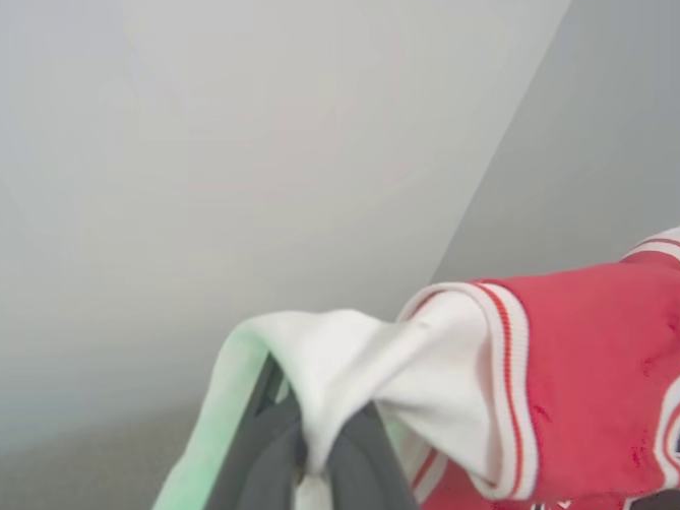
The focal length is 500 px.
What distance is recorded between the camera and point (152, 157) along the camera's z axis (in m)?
0.355

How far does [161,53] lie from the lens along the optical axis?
1.022 ft

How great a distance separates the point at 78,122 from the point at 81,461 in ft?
0.748

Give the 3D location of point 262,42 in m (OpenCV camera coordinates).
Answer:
(-0.054, -0.148, 0.342)

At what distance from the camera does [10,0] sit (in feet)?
0.832

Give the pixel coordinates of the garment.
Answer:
(604, 381)

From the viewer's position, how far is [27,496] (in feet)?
0.977

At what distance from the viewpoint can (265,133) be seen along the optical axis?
1.282 ft

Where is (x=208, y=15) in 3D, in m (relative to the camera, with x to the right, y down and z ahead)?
(-0.085, -0.153, 0.312)

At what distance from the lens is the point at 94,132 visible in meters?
0.322

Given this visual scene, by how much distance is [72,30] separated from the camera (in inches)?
10.97

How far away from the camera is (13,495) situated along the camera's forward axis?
0.970ft
